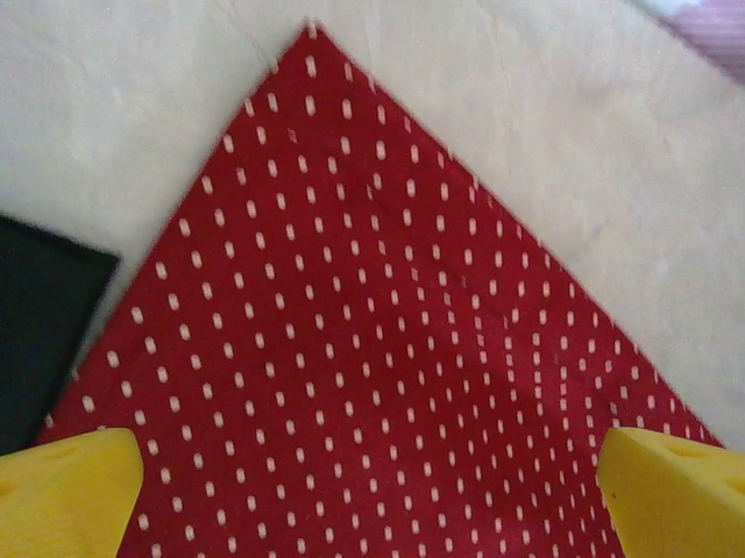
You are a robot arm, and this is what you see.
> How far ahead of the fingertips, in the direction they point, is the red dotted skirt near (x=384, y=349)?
around 9.7 cm
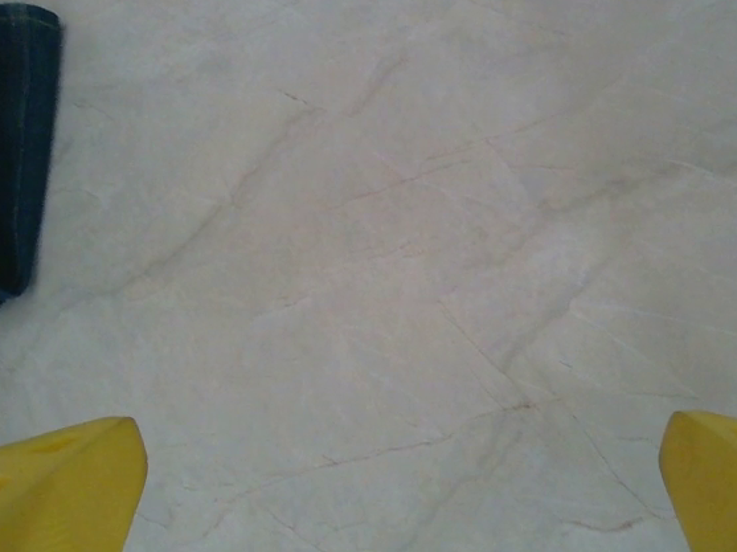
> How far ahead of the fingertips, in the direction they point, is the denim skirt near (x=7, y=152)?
around 28.4 cm
